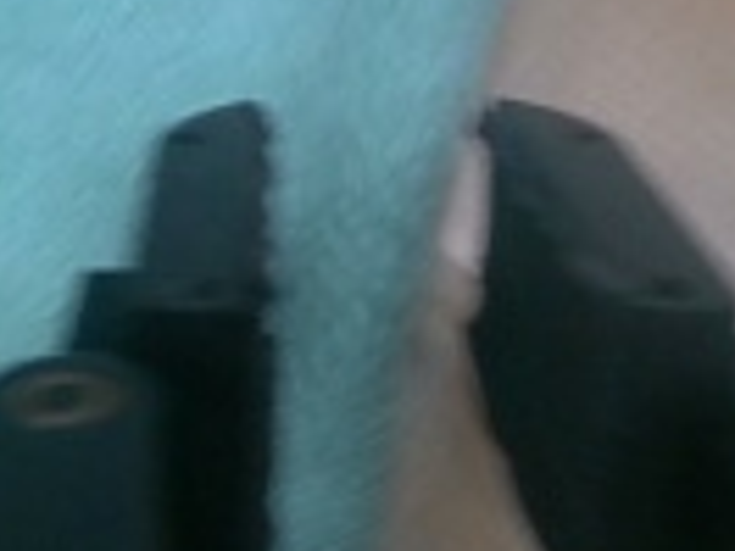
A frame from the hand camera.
Of pixel column 13, row 470 and pixel column 598, row 8, the lower depth value goes to pixel column 13, row 470.
Of pixel column 587, row 286 and pixel column 403, row 97, the lower depth value goes to pixel column 587, row 286.
Of pixel column 542, row 8 and pixel column 80, row 225, the lower depth value goes to pixel column 80, row 225.
From the viewpoint of this photo, pixel column 620, row 97 is 14 cm away.
